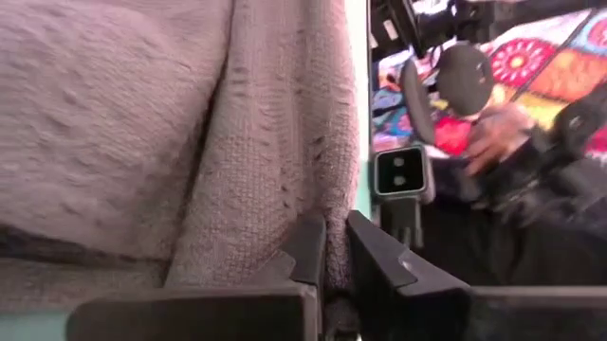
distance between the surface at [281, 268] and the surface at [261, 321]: 3 centimetres
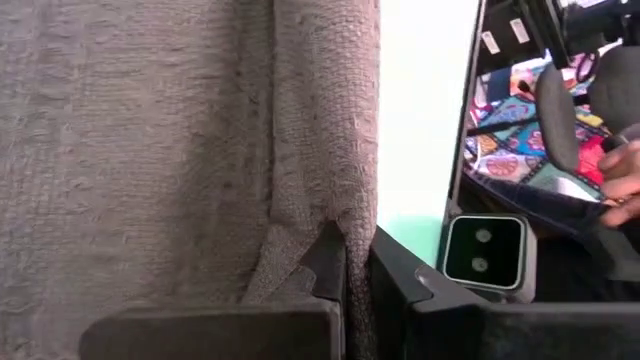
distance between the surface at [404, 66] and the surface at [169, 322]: 19 centimetres
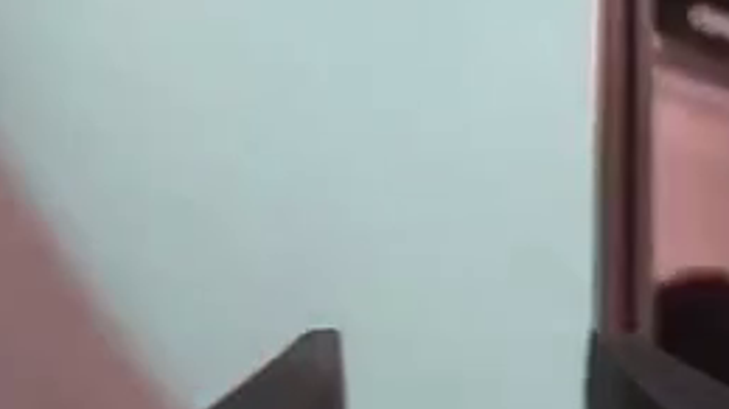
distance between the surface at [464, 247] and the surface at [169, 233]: 8 centimetres
